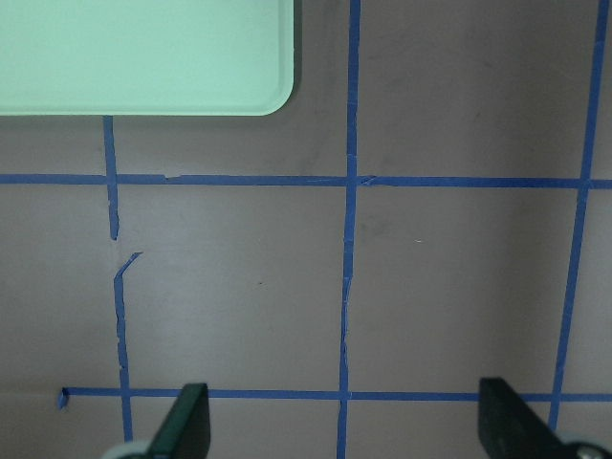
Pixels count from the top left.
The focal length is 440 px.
Tell me the distance from the camera to the surface at 485,341. Give it in mm. Just the number.
479
Work out how far the surface at 130,77 is from the camera's viewpoint. Give it in mm. Just the number.
429
Looking at this photo, what's the depth of the surface at 111,239? Give it in mm. Just the number.
462
Distance of the surface at 600,268 from the lens? Give it in mm. Just the number.
463
If I drew a straight line from the surface at 368,368 to the surface at 515,237, how long would it be? Give it in mm. Just the number.
208
how far the surface at 130,77 from the surface at 111,239
Give it in mm. Just the number.
164
